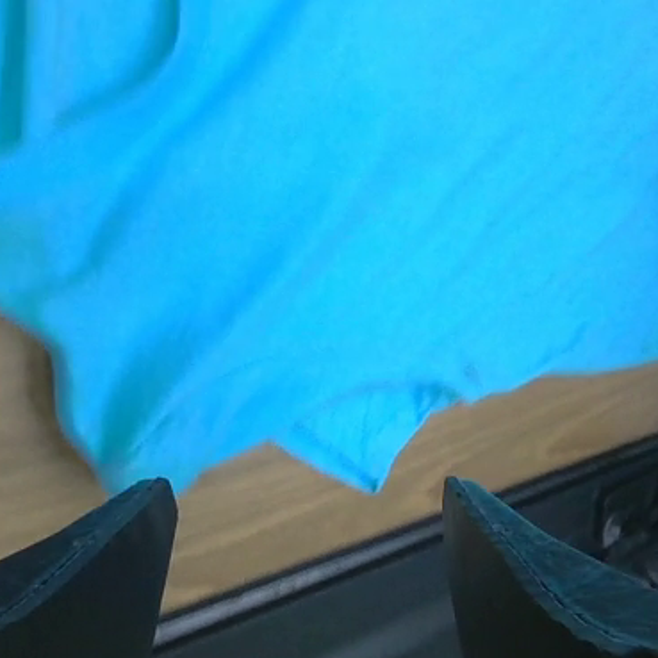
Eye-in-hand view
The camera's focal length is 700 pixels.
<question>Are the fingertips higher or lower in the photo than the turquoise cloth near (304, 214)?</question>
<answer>Lower.</answer>
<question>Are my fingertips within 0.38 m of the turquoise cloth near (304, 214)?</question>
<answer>Yes.</answer>
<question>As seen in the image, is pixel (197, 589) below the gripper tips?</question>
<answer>Yes.</answer>
